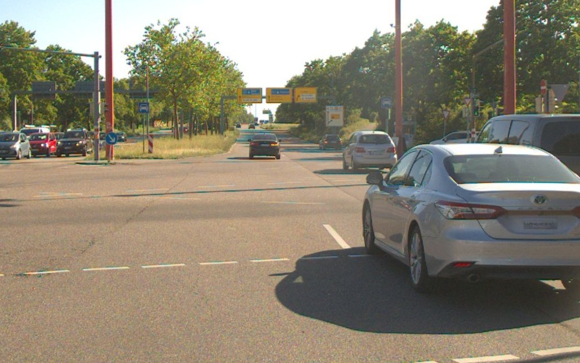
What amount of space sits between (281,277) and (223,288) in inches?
34.1

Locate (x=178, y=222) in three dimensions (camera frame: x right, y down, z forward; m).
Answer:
(-1.92, 0.67, 15.47)

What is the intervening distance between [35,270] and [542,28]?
204 ft

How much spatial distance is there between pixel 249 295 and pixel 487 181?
2506 mm

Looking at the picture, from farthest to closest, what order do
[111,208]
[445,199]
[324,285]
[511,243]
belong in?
[111,208]
[324,285]
[445,199]
[511,243]

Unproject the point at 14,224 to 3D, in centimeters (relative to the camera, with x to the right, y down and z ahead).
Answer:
(-460, 70, 1483)

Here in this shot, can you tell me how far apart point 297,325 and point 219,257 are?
12.9ft

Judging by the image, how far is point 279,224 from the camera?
1546 centimetres

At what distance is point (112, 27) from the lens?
4719 centimetres

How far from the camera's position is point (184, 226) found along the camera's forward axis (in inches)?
588

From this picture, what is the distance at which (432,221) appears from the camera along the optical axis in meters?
8.66

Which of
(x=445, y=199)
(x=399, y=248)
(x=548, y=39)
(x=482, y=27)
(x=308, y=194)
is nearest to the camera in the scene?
(x=445, y=199)

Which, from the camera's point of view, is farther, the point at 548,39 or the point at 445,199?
the point at 548,39

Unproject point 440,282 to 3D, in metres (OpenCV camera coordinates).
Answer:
(1.41, 0.90, 8.61)

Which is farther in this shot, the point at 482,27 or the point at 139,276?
the point at 482,27

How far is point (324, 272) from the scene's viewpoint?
10352 mm

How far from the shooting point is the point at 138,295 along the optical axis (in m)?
8.75

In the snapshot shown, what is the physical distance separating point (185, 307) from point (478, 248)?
2.67 meters

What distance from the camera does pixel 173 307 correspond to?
8.22m

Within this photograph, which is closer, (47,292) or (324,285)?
(47,292)

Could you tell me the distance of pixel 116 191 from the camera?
2286 centimetres

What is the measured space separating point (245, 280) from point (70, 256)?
2748 mm

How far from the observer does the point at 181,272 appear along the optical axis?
33.3ft
